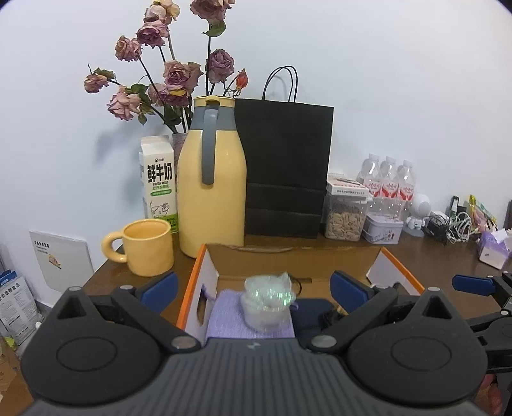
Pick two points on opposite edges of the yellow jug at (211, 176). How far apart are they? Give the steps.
Real size: about 12.9 cm
Opposite edges: (178, 176), (246, 177)
Size in the image = sqrt((246 - 178)^2 + (177 - 176)^2) = 68 px
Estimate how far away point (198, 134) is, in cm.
40.3
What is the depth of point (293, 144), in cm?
53.2
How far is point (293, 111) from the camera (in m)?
0.508
